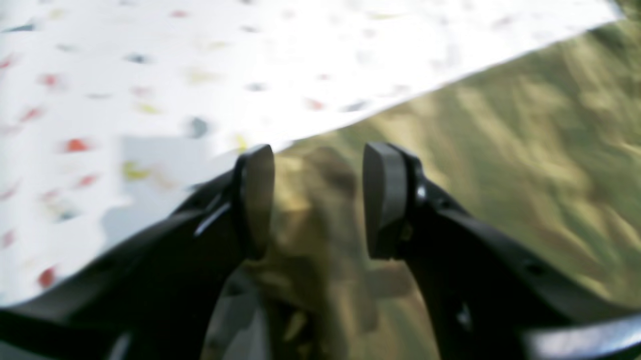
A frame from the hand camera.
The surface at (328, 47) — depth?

~17.1 centimetres

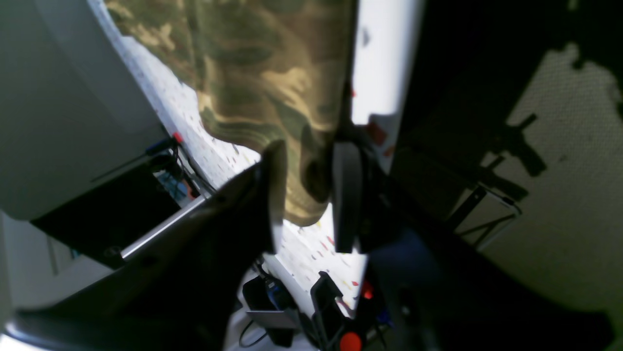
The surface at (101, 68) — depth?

~64.5 centimetres

